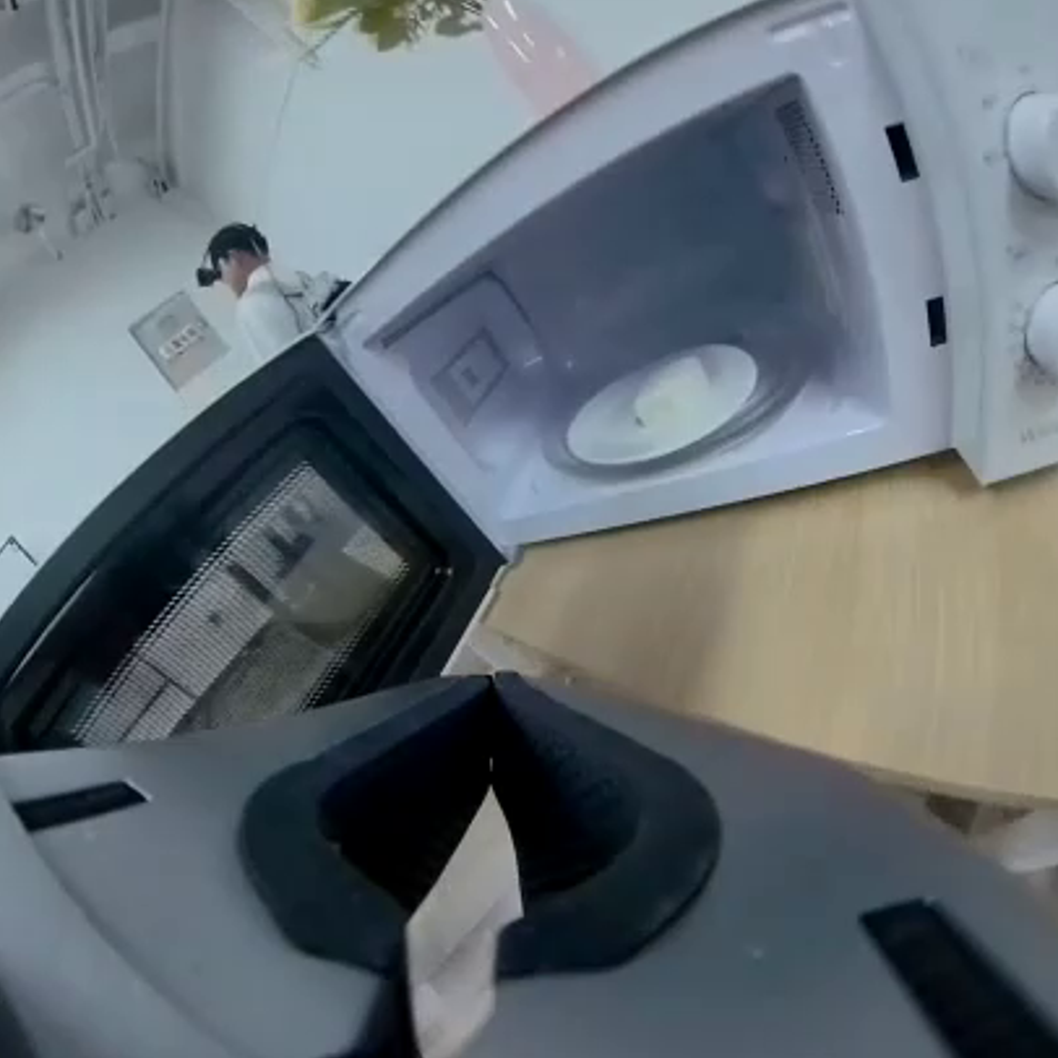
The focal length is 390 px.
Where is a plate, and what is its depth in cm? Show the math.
Position in the image: (665, 407)
Endpoints: (572, 450), (758, 367)
Apparent size = √((758 - 572)² + (450 - 367)²) = 204 px
True size ≈ 14.9 cm
Depth = focal length · true size / apparent size = 390 · 14.9 / 204 = 28.5 cm
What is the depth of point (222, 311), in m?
2.37
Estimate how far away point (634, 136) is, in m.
0.13
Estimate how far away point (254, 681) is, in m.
0.20
